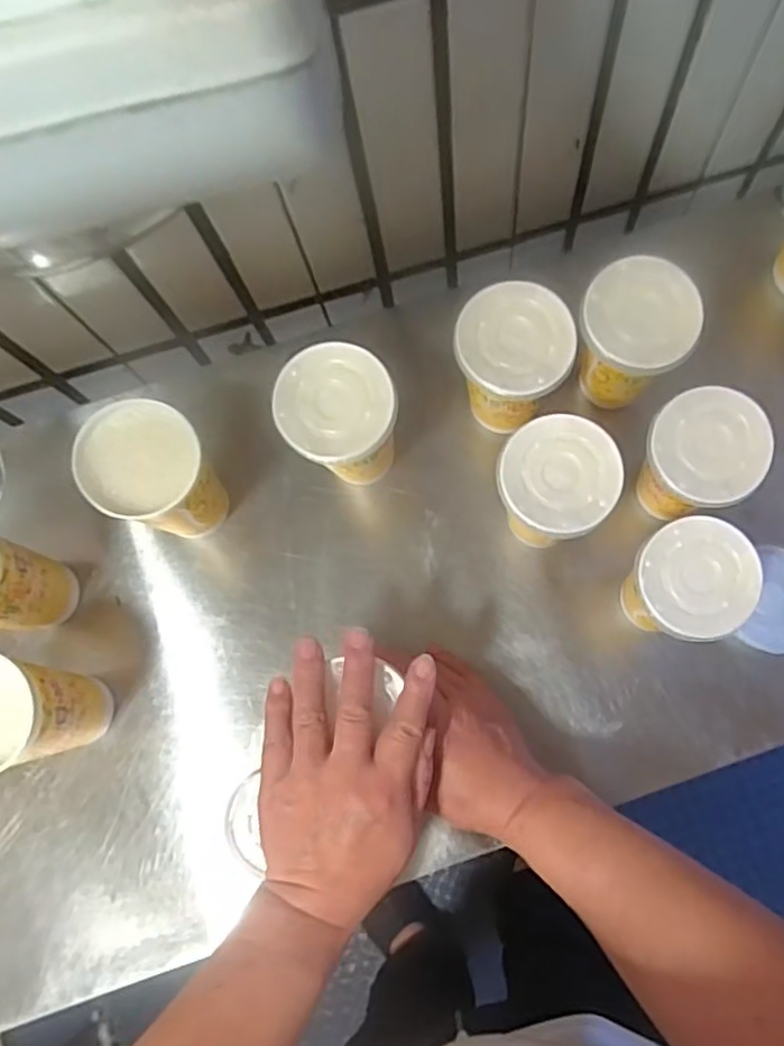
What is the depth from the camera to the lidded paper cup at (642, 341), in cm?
51.1
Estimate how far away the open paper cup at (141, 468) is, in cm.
49.5
